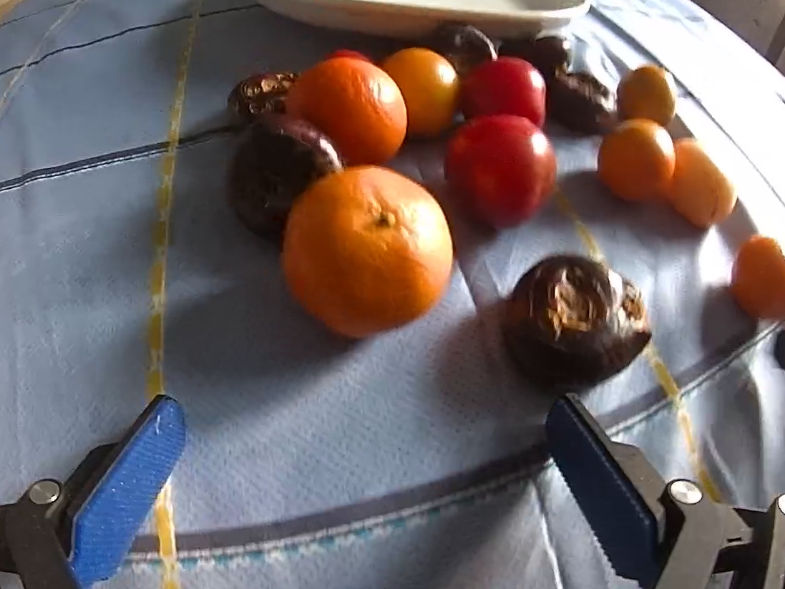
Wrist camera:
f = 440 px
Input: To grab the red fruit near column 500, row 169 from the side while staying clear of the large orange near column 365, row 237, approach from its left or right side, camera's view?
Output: right
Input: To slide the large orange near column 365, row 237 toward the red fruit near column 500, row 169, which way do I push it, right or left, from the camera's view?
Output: right
